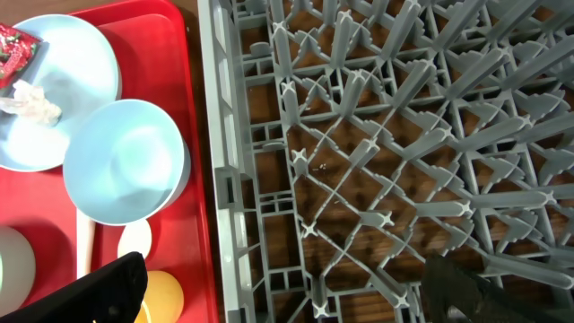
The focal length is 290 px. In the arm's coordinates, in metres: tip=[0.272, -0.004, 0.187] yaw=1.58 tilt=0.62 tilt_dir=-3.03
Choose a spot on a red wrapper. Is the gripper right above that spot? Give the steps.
Red wrapper: pixel (19, 44)
Spot straight below the gripper: (298, 233)
Offset right in the image ≈ -0.320 m
Offset up in the image ≈ 0.206 m
Image right, in the arm's axes = (cos(yaw), sin(yaw)) = (cos(1.58), sin(1.58)) = (-0.009, 1.000)
Image up, in the arm's axes = (-sin(yaw), cos(yaw)) = (-1.000, -0.009)
Move = offset right * image right + offset up * image up = -0.320 * (-0.009, 1.000) + 0.206 * (-1.000, -0.009) = (-0.203, -0.322) m
Goal = tip + move = (0.272, -0.004) + (-0.203, -0.322) = (0.069, -0.326) m
Length of the move = sqrt((-0.203)^2 + (-0.322)^2) = 0.381 m
Lined up (within 0.02 m)? 0.381 >= 0.02, so no
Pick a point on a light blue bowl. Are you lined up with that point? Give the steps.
Light blue bowl: pixel (126, 160)
Spot straight below the gripper: (298, 233)
Offset right in the image ≈ -0.186 m
Offset up in the image ≈ 0.073 m
Image right, in the arm's axes = (cos(yaw), sin(yaw)) = (cos(1.58), sin(1.58)) = (-0.009, 1.000)
Image up, in the arm's axes = (-sin(yaw), cos(yaw)) = (-1.000, -0.009)
Move = offset right * image right + offset up * image up = -0.186 * (-0.009, 1.000) + 0.073 * (-1.000, -0.009) = (-0.071, -0.187) m
Goal = tip + move = (0.272, -0.004) + (-0.071, -0.187) = (0.201, -0.191) m
Length of the move = sqrt((-0.071)^2 + (-0.187)^2) = 0.200 m
Lined up (within 0.02 m)? 0.200 >= 0.02, so no
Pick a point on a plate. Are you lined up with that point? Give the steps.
Plate: pixel (73, 67)
Spot straight below the gripper: (298, 233)
Offset right in the image ≈ -0.266 m
Offset up in the image ≈ 0.184 m
Image right, in the arm's axes = (cos(yaw), sin(yaw)) = (cos(1.58), sin(1.58)) = (-0.009, 1.000)
Image up, in the arm's axes = (-sin(yaw), cos(yaw)) = (-1.000, -0.009)
Move = offset right * image right + offset up * image up = -0.266 * (-0.009, 1.000) + 0.184 * (-1.000, -0.009) = (-0.182, -0.268) m
Goal = tip + move = (0.272, -0.004) + (-0.182, -0.268) = (0.090, -0.272) m
Length of the move = sqrt((-0.182)^2 + (-0.268)^2) = 0.324 m
Lined up (within 0.02 m)? 0.324 >= 0.02, so no
